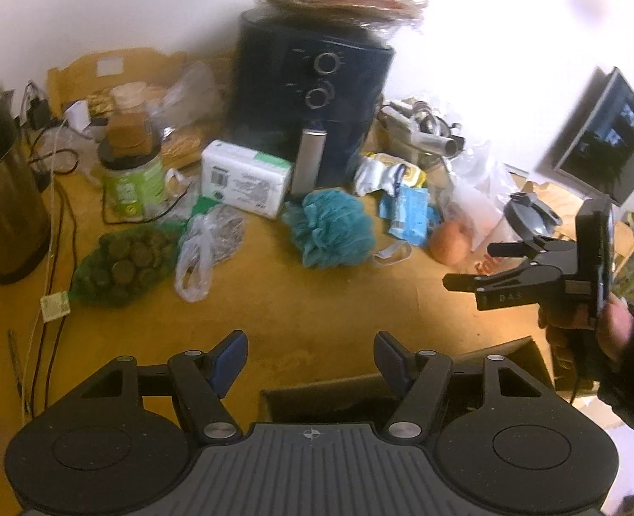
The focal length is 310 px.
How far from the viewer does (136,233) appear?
0.365 meters

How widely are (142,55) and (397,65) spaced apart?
0.673 meters

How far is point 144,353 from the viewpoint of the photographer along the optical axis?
12.44 inches

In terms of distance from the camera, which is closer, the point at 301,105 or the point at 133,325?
the point at 133,325

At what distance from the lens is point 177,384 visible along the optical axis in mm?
76

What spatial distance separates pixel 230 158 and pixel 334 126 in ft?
0.532

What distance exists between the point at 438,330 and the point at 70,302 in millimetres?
531

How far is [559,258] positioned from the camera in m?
0.248

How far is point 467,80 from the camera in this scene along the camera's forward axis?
2.493ft

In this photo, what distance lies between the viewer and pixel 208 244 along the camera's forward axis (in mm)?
408

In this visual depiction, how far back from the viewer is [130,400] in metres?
0.064

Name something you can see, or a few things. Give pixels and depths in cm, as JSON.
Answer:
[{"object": "cardboard box", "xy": [327, 400], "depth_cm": 20.1}]

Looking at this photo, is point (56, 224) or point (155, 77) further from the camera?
point (155, 77)

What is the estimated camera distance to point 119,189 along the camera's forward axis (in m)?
0.371

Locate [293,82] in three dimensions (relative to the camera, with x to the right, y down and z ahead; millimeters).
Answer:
(-31, -241, 379)

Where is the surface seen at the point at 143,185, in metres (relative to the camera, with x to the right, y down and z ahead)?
(-0.244, -0.104, 0.385)

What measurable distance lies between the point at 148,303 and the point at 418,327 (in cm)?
37.5
